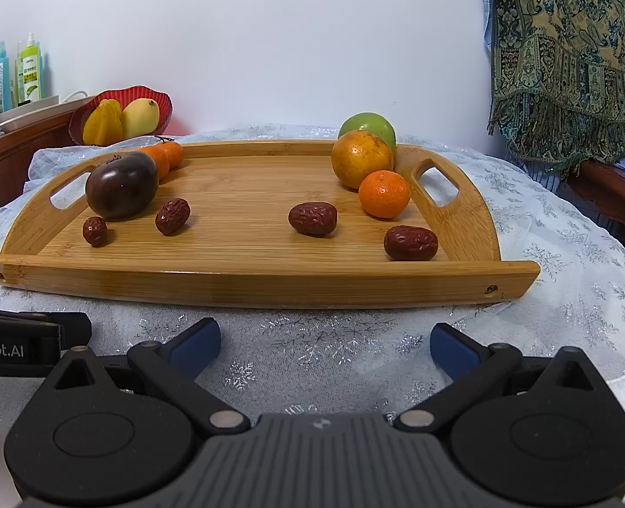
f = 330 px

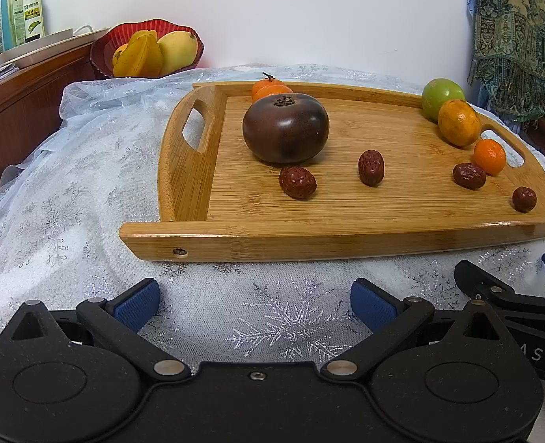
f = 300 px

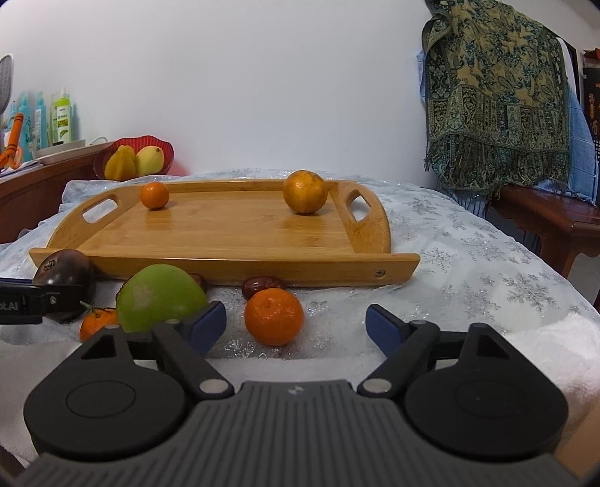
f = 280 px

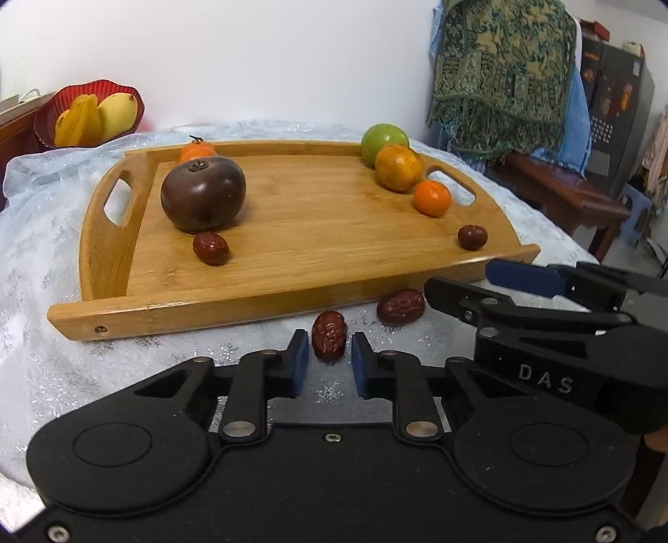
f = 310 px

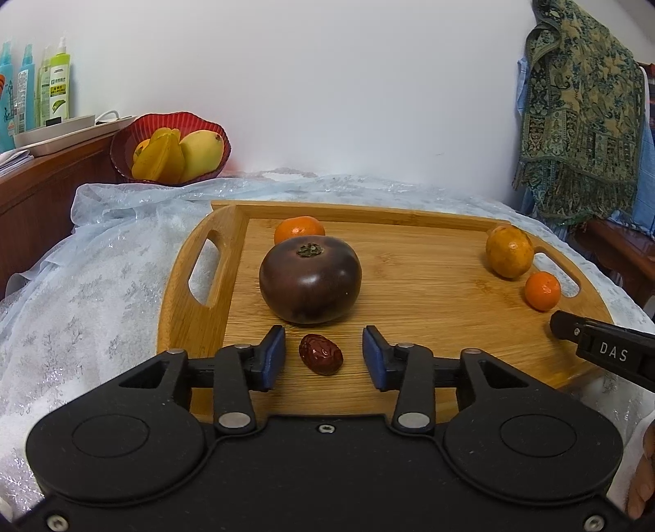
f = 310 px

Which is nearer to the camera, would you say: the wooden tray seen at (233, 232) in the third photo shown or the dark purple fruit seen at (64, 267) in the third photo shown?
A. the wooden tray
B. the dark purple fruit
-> B
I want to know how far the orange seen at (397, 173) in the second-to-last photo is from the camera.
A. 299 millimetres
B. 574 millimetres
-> A
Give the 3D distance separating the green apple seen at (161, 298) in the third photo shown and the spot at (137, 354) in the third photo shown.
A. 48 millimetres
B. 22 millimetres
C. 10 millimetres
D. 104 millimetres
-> A
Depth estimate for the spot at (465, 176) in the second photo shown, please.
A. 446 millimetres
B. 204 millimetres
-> B
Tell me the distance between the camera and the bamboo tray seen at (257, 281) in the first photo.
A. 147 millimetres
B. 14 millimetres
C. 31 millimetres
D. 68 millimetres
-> A
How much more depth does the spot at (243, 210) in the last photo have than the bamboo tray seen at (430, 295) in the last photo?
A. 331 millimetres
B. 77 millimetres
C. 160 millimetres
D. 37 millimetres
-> B
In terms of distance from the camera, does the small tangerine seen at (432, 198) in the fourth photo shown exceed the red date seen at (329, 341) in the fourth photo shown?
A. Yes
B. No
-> A
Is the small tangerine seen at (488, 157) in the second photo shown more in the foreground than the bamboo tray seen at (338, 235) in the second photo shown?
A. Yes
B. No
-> B
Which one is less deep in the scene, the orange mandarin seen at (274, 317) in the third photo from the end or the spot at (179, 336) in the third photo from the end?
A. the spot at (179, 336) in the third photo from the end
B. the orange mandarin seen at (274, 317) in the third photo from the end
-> A
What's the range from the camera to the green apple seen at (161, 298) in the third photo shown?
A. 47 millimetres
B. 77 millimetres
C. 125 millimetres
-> C
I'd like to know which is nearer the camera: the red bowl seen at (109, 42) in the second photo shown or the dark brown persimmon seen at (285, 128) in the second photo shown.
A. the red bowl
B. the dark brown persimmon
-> B
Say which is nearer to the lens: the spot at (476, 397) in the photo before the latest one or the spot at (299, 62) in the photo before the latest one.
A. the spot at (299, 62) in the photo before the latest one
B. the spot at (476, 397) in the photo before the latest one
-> B
